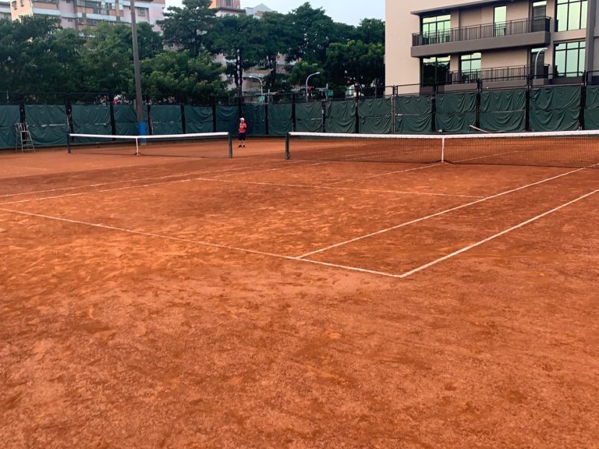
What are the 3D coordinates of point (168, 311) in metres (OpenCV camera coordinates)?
(-1.07, 0.71, 4.96)

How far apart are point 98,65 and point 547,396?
52.4 meters

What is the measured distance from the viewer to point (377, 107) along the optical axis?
128 ft

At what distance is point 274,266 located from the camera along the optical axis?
6260 mm

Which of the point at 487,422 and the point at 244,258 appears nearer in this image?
the point at 487,422

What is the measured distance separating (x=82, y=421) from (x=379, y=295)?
275 centimetres

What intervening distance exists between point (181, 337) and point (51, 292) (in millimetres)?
1910

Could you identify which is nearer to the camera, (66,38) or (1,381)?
(1,381)

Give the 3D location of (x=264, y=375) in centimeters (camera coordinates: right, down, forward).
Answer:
(-21, 92, 368)

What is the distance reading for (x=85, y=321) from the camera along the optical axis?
477 centimetres

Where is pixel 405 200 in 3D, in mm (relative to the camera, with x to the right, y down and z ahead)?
(1855, -417, 10624)

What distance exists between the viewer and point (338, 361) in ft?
12.6

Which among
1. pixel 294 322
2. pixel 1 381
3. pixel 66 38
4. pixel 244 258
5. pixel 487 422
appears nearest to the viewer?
pixel 487 422

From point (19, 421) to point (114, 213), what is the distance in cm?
716

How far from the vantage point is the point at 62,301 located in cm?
532

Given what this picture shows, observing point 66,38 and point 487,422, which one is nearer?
point 487,422

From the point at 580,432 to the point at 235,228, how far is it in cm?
608

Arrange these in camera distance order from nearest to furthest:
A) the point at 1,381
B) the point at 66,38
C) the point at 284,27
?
the point at 1,381 < the point at 66,38 < the point at 284,27

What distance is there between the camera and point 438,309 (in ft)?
15.7

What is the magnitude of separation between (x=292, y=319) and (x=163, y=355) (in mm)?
1070

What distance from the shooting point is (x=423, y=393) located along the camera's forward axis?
3.39 m

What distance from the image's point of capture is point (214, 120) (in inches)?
1742

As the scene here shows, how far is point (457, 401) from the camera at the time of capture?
3283 mm
